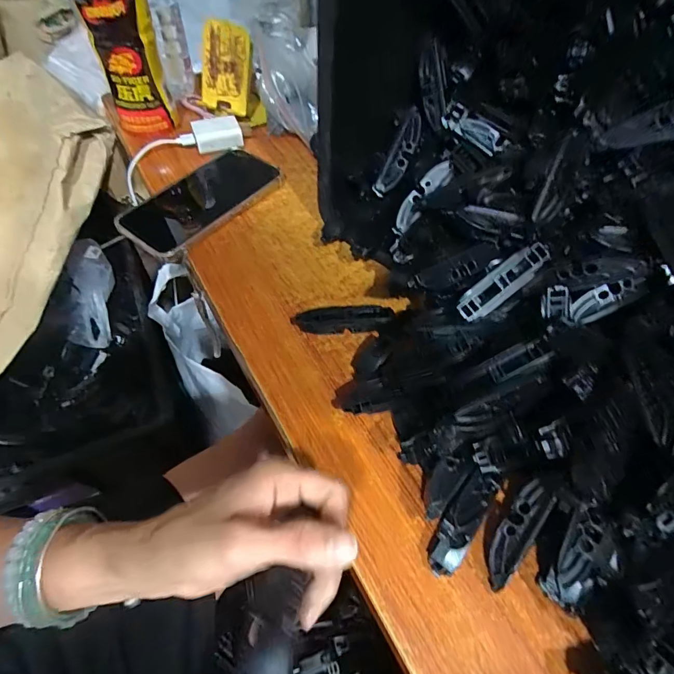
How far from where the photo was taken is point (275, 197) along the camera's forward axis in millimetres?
456

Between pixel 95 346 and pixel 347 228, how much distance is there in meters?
0.539

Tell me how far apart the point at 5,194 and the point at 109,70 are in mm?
313

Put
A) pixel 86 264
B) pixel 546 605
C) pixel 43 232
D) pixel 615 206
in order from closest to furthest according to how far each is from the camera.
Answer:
pixel 546 605 → pixel 615 206 → pixel 43 232 → pixel 86 264

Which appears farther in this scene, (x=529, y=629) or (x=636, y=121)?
(x=636, y=121)

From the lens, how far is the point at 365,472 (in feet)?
0.954

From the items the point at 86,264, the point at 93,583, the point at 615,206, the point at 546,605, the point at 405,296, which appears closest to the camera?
the point at 93,583

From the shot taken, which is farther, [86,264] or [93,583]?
[86,264]

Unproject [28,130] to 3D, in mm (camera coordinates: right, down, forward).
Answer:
(-446, -300, 603)

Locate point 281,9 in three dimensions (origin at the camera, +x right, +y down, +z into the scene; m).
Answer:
(-0.070, -0.414, 0.526)

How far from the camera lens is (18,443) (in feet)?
2.158

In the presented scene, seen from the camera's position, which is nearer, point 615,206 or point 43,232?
point 615,206

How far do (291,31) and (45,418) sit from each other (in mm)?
682

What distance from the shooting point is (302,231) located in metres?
0.427

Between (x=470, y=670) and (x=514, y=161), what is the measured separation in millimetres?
330

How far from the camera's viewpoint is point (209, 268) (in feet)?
1.288

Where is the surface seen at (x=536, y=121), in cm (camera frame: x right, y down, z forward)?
(15.0, -16.2, 31.3)

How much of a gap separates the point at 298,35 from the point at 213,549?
645mm

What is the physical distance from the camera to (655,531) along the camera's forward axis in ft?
0.701

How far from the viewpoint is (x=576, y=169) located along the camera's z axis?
0.926 ft

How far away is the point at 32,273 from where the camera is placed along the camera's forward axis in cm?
59.5

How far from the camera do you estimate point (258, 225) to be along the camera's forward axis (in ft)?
1.388

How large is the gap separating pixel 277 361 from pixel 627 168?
27.4 centimetres
